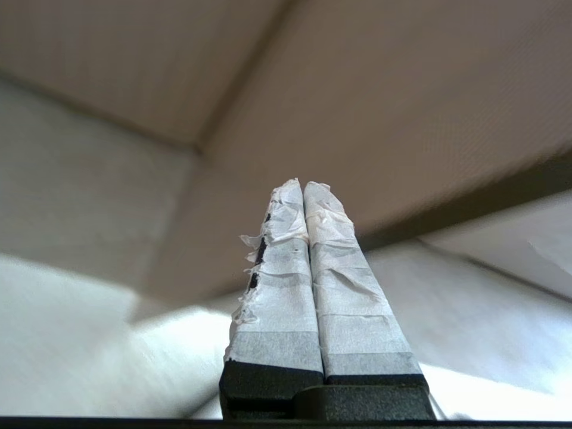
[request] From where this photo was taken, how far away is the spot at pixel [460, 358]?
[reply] 1.097 m
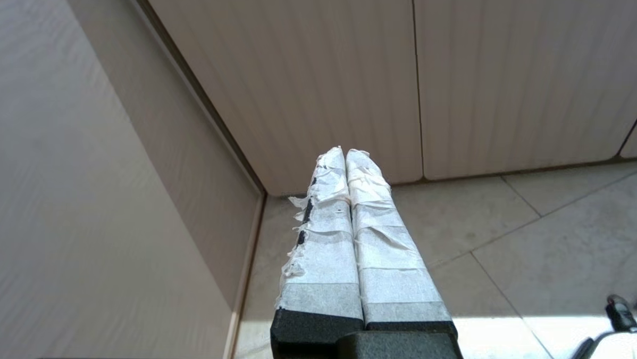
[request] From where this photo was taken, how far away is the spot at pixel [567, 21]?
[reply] 0.540 m
